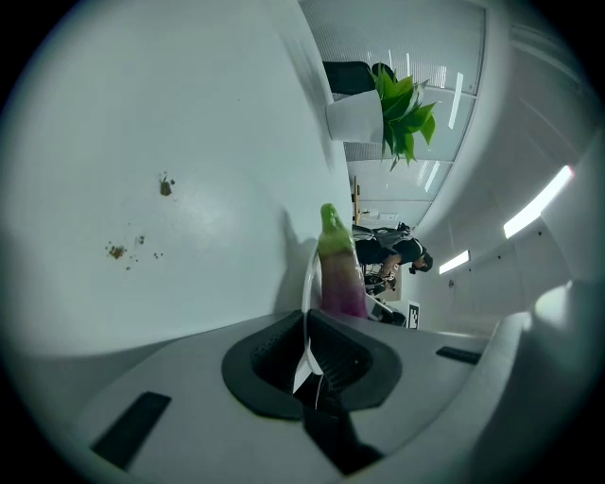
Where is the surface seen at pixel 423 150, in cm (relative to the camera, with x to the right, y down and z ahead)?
(176.7, -135.1, 154.8)

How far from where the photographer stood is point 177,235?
39 mm

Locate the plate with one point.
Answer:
(307, 283)

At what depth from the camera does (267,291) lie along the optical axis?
87mm

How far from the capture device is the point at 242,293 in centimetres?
6.8

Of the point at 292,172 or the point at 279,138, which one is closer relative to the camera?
the point at 279,138

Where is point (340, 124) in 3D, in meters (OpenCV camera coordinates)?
(0.067, -0.215, 0.215)

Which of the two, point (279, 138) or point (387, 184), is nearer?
point (279, 138)

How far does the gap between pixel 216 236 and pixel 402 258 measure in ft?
4.880

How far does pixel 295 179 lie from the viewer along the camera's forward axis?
0.119 metres

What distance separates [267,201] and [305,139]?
0.103m

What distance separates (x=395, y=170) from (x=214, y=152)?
2796mm

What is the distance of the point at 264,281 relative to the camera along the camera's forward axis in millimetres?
84

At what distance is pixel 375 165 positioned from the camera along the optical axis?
6.780 ft

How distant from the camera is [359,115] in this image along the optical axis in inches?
7.51

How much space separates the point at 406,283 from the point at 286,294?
478.1cm

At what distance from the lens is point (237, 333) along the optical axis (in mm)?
68

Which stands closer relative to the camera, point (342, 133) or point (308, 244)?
point (308, 244)
